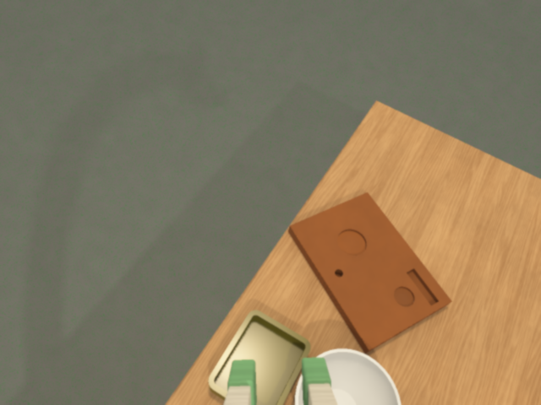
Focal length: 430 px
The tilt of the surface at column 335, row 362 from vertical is 29 degrees.
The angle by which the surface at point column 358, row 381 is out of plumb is 43 degrees.
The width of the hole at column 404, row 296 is 2.4cm.
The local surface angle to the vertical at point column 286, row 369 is 90 degrees.
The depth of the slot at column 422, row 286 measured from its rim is 0.7cm.
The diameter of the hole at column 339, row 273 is 1.0cm.
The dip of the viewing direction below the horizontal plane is 56 degrees.
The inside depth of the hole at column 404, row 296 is 0.3cm.
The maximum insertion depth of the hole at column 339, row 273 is 1.1cm.
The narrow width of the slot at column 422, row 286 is 1.2cm.
